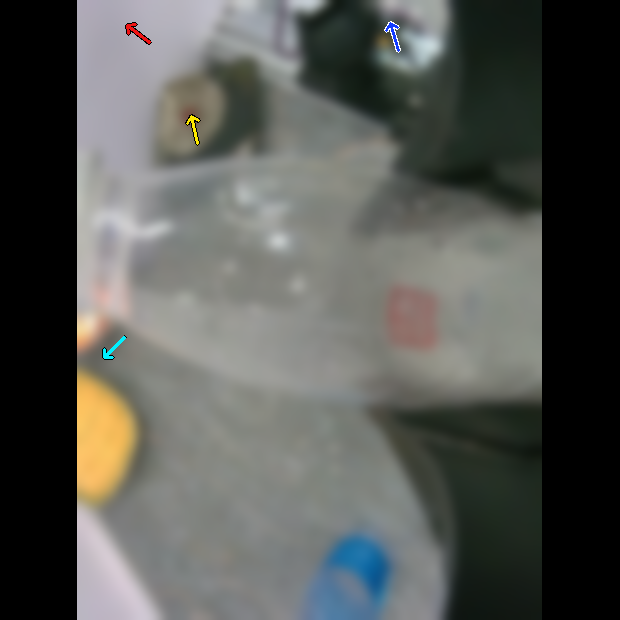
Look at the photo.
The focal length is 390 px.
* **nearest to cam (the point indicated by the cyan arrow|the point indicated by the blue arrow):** the point indicated by the blue arrow
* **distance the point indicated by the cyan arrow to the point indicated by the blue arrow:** 66 cm
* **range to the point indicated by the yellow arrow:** 63 cm
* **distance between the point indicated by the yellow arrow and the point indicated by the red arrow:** 14 cm
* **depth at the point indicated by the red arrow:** 55 cm
